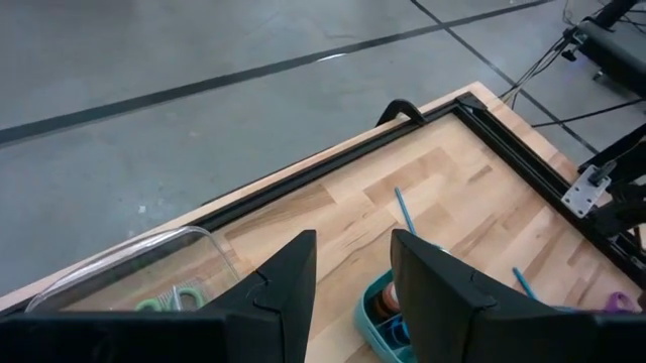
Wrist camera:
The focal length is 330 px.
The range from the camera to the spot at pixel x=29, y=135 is 136 cm.
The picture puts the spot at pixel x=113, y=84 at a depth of 162 cm.
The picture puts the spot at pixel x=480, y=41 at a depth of 297 cm.
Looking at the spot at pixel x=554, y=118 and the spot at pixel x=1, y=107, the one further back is the spot at pixel x=554, y=118.
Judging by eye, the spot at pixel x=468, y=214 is 58 cm from the camera.
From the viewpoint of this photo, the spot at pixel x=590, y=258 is 60 cm away.
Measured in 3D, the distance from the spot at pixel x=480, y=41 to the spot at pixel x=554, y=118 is 98 cm.
